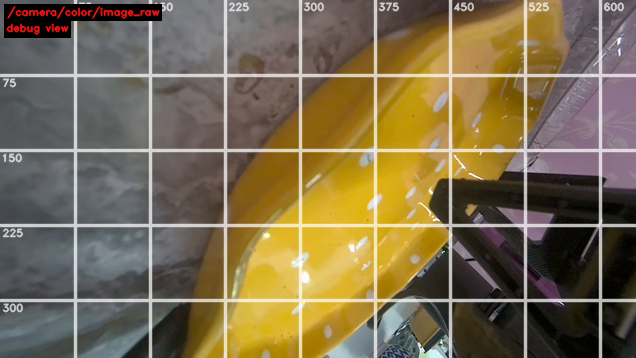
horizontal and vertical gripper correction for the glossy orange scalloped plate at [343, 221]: right: 10 millimeters, then up: 7 millimeters
